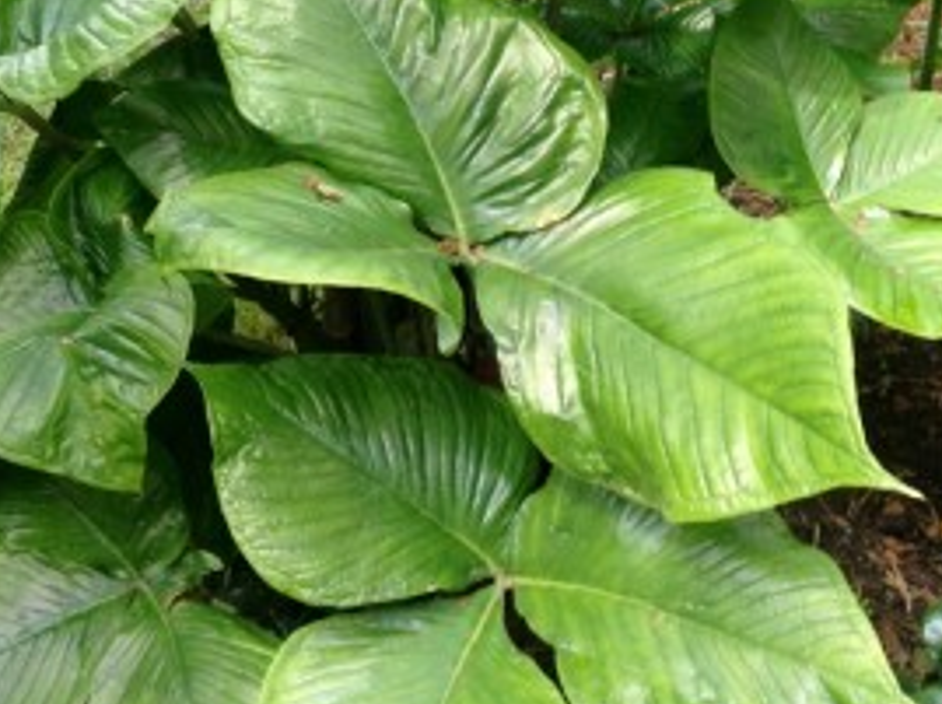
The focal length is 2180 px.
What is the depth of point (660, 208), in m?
1.526
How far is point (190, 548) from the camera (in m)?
1.687
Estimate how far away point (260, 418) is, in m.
1.506
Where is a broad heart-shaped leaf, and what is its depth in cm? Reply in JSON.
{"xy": [677, 352], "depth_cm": 143.8}
